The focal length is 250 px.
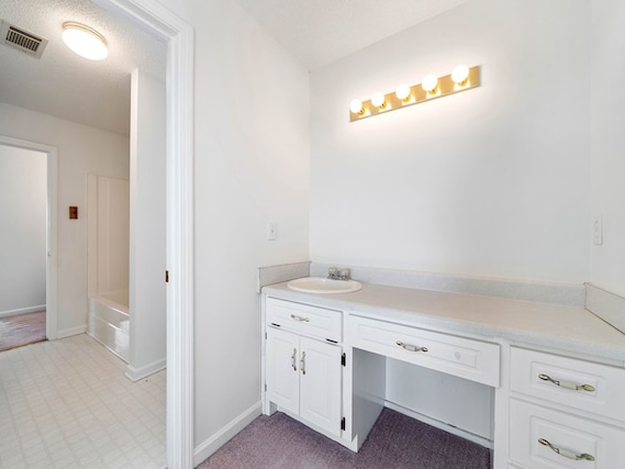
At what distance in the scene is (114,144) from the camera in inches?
125

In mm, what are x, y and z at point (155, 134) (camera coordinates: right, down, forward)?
(-1335, -846, 2151)

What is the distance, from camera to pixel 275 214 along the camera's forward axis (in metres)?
1.74

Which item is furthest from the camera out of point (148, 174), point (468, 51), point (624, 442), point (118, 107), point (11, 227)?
point (11, 227)

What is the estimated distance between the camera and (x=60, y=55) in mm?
1814

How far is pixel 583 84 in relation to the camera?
1.16m

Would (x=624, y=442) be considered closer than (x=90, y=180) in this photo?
Yes

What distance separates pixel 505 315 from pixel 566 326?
0.17 meters

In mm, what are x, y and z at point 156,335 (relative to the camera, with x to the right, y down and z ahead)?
(-1317, 854, 2133)

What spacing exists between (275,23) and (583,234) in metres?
2.01

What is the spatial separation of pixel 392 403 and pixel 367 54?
2.34 metres

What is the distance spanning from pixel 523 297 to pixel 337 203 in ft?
3.91

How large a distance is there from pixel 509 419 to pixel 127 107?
3.63m

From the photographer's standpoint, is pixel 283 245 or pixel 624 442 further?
pixel 283 245

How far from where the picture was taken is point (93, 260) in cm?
295

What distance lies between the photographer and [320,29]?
161 centimetres

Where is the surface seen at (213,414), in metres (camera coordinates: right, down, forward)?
(-0.52, 0.94, 1.33)

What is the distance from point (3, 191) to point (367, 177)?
4821mm

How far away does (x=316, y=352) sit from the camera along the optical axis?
1.34 metres

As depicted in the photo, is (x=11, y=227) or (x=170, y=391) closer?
(x=170, y=391)

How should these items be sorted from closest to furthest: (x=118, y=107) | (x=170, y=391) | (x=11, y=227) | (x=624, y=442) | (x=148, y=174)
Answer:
(x=624, y=442), (x=170, y=391), (x=148, y=174), (x=118, y=107), (x=11, y=227)

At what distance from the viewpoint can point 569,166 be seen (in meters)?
1.19

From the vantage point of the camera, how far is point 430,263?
1.53m
